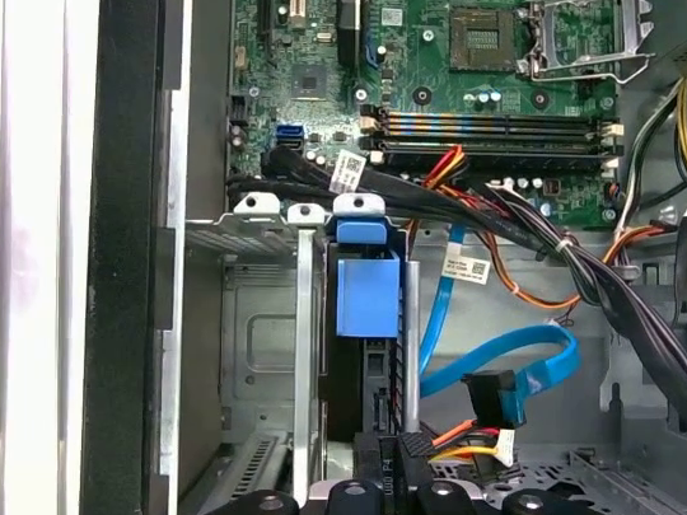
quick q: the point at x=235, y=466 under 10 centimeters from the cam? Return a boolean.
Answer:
False
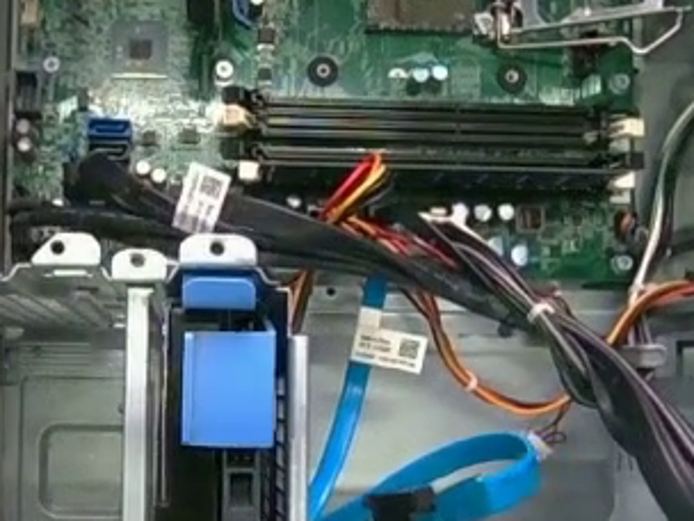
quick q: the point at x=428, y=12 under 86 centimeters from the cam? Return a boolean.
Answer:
True
